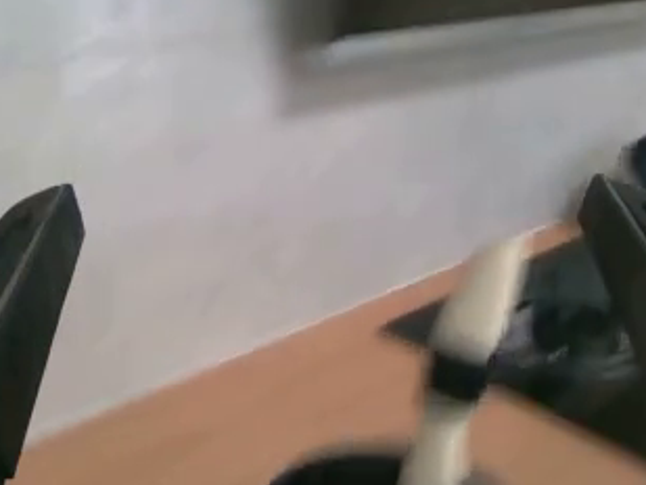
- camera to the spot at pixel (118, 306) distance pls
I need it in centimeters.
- 73.3 cm
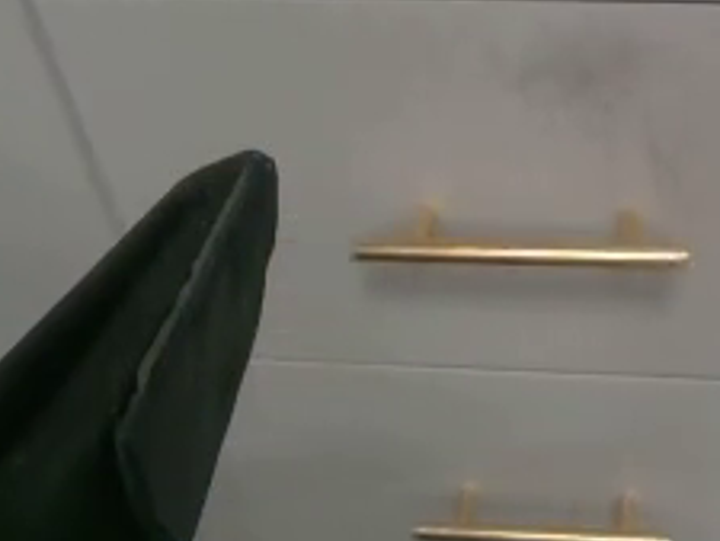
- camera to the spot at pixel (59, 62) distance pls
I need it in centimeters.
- 43.7 cm
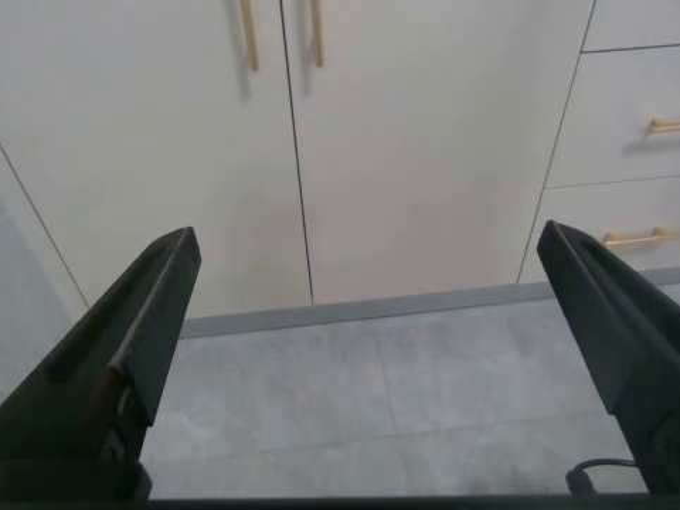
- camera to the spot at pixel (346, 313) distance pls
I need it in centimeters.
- 99.7 cm
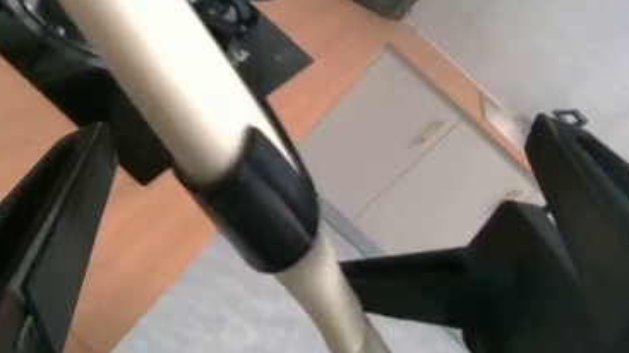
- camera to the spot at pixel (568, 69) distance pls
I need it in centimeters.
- 196.8 cm
